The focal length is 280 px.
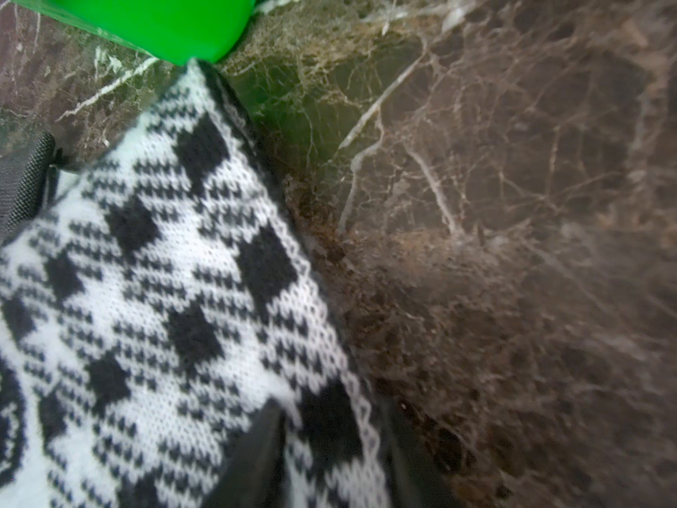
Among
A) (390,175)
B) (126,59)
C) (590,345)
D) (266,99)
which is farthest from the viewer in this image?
(126,59)

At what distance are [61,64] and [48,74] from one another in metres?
0.025

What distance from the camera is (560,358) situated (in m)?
0.089

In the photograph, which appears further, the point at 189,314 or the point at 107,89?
the point at 107,89

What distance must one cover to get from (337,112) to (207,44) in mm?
78

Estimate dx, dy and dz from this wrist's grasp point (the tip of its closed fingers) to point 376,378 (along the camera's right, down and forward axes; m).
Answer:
(0.018, -0.007, 0.014)

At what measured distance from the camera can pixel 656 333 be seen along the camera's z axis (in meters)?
0.082

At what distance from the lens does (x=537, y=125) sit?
0.319 ft

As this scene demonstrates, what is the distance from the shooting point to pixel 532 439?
0.294 ft

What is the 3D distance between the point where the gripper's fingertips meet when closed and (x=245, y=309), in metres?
0.044

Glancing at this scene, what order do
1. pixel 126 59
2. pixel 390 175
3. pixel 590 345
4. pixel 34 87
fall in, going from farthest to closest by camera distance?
pixel 34 87 > pixel 126 59 > pixel 390 175 > pixel 590 345

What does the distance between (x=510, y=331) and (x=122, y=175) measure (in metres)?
0.154

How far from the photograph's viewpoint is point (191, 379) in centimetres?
10.7

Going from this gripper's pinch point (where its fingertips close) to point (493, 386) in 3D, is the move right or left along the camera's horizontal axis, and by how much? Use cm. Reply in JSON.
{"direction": "right", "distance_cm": 5.4}

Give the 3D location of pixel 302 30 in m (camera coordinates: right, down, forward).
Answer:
(-0.018, -0.101, 0.138)

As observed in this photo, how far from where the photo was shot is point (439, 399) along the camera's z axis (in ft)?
0.329

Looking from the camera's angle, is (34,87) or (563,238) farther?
(34,87)

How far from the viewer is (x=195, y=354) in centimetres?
10.6

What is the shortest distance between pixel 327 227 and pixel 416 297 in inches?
1.79

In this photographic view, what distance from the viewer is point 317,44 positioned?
13.4 centimetres

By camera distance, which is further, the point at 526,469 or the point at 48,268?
the point at 48,268

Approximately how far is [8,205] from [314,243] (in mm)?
264

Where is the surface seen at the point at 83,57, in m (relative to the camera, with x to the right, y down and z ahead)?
(-0.211, -0.151, 0.225)

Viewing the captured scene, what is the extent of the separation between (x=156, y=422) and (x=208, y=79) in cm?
12.7

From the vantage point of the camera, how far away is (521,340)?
9.3 cm

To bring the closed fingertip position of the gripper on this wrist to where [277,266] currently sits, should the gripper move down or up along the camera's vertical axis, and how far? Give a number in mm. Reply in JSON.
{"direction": "up", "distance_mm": 47}

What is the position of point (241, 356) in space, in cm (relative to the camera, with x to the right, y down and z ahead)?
(-3.4, 3.4, 9.9)
